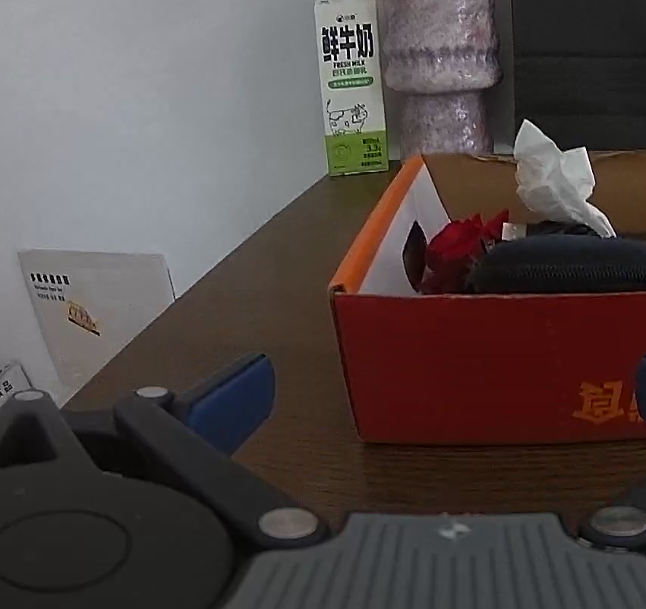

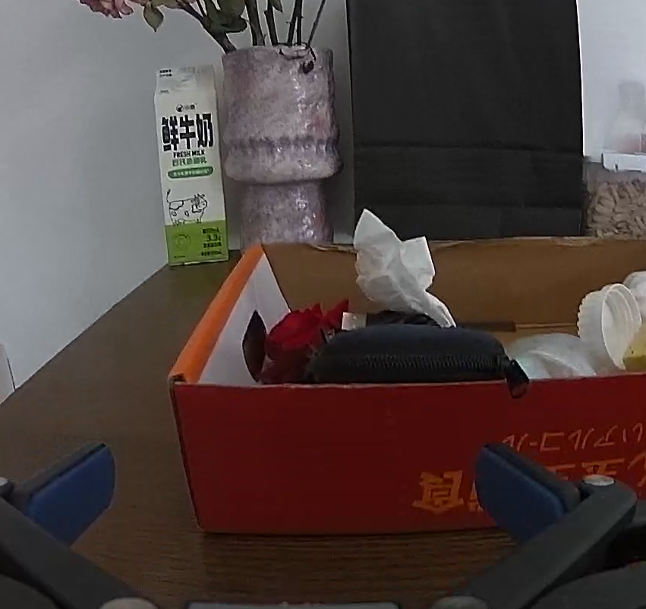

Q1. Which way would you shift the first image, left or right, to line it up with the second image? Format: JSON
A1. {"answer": "left"}

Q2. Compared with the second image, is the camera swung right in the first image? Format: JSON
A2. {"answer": "no"}

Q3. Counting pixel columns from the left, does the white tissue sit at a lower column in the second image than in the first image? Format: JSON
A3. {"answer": "yes"}

